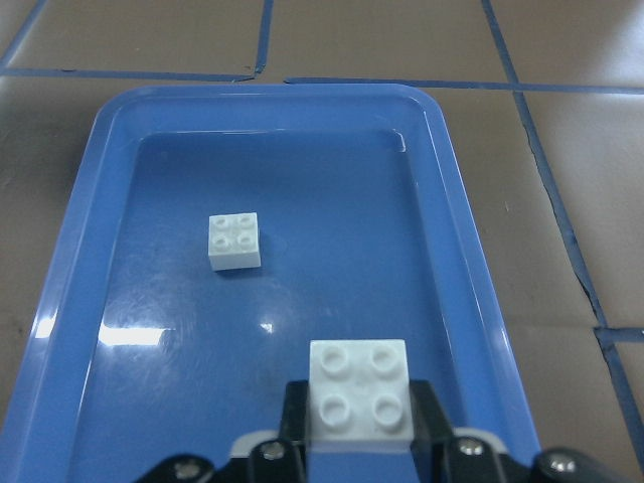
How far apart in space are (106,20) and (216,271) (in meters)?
0.330

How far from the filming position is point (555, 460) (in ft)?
0.344

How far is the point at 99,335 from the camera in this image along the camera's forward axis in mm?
286

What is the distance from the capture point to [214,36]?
1.524 feet

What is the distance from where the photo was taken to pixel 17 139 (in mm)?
378

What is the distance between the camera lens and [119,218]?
0.335m

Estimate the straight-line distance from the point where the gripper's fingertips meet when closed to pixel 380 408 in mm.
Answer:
18

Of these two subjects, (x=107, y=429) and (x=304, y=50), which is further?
(x=304, y=50)

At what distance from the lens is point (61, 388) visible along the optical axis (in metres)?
0.258

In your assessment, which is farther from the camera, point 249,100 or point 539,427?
point 249,100

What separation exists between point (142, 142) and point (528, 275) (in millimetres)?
311

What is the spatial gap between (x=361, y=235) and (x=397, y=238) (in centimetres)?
2.6

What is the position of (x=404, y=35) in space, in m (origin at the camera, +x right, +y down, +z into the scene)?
(0.081, -0.209, 0.475)

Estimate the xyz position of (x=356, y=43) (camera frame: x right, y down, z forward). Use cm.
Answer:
(3.2, -19.7, 46.5)

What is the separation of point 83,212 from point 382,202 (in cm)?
20.7

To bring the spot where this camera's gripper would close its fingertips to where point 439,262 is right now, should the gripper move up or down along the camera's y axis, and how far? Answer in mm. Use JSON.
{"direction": "up", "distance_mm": 44}

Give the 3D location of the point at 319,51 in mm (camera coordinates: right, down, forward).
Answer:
(-4, -185, 456)

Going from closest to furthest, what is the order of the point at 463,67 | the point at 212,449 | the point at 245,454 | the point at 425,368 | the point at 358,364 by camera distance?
the point at 245,454 < the point at 358,364 < the point at 212,449 < the point at 425,368 < the point at 463,67

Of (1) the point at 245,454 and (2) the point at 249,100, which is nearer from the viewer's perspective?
(1) the point at 245,454

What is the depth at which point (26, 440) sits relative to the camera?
22.9 centimetres

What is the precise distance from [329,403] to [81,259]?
21.6cm

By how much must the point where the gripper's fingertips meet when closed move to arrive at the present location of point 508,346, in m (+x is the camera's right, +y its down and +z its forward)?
(0.090, 0.000, 0.097)

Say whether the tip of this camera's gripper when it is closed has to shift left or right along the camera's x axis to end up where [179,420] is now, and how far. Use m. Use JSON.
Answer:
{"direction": "left", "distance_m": 0.092}

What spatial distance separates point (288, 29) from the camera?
475 millimetres

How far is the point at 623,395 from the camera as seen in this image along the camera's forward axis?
277 millimetres

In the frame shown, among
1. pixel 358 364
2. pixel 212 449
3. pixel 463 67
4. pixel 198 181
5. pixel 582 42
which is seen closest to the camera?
pixel 358 364

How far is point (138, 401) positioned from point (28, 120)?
0.890ft
